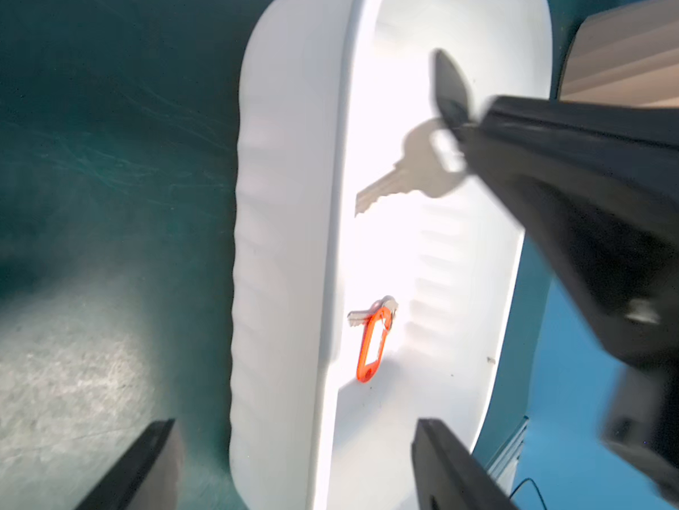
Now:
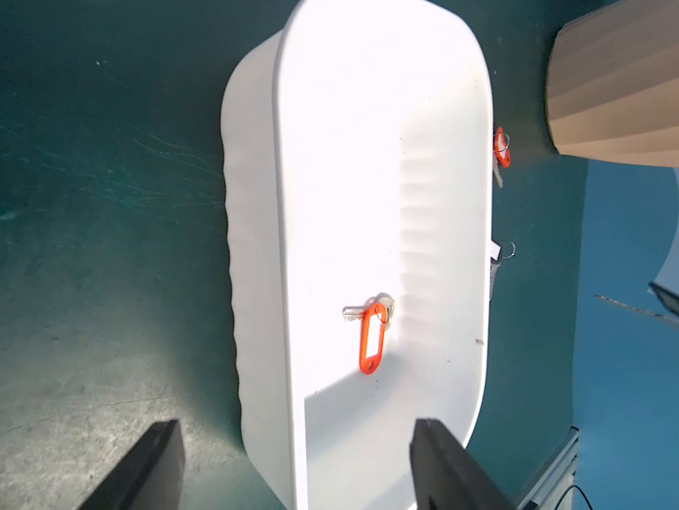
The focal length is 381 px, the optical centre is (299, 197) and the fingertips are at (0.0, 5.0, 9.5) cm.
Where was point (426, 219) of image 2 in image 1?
[451, 221]
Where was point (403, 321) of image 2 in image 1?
[407, 327]
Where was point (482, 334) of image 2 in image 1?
[494, 352]
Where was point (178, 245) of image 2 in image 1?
[171, 237]
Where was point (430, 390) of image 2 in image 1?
[429, 404]
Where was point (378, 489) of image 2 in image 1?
out of view
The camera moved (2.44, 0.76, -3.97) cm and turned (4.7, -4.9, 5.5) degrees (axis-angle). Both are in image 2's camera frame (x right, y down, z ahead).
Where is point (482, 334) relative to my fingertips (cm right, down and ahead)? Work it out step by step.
Match in image 1: (494, 352)
Lens distortion: small
Without the rotation = (494, 352) rotated by (-4.7, 4.9, -5.5) degrees = (563, 376)
Parallax in x = 563 - 482 = 81 px
Pixels from centre = 563 - 299 = 264 px
Depth = (focal length * move right - pixels from centre * move ahead) / parallax = (381 * 2.44 - 264 * (-3.97)) / 81 = (929.64 - (-1048.08)) / 81 = 1977.72 / 81 = 24.4 cm
Right of the camera ~ 11.7 cm
Down from the camera ~ 8.1 cm
Offset = (right, down, depth) - fingertips = (11.7, 8.1, 24.4) - (0.0, 5.0, 9.5) = (11.7, 3.1, 14.9) cm
Between the fingers? no
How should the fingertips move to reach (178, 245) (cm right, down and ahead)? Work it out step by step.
Match in image 1: (171, 237)
Lens distortion: small
Without the rotation = (171, 237) rotated by (-4.7, 4.9, -5.5) degrees = (211, 278)
Parallax in x = 211 - 178 = 33 px
Pixels from centre = 211 - 299 = -88 px
Depth = (focal length * move right - pixels from centre * move ahead) / parallax = (381 * 2.44 - (-88) * (-3.97)) / 33 = (929.64 - 349.36) / 33 = 580.28 / 33 = 17.6 cm
Right of the camera ~ -5.6 cm
Down from the camera ~ 2.0 cm
Offset = (right, down, depth) - fingertips = (-5.6, 2.0, 17.6) - (0.0, 5.0, 9.5) = (-5.6, -3.0, 8.1) cm
Between the fingers? no
